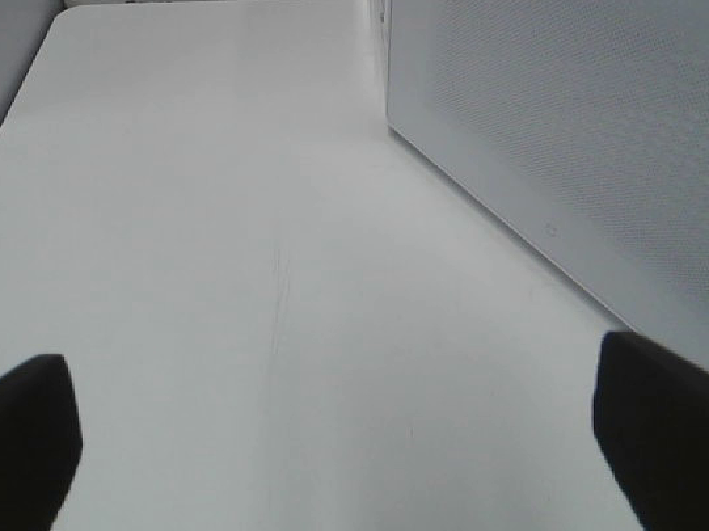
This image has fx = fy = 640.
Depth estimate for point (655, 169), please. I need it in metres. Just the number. 0.339
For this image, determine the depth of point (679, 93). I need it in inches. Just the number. 12.1
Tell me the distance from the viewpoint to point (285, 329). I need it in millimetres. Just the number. 431
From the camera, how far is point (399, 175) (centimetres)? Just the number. 51.8
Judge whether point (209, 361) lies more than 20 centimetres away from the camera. Yes.
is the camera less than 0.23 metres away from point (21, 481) Yes.
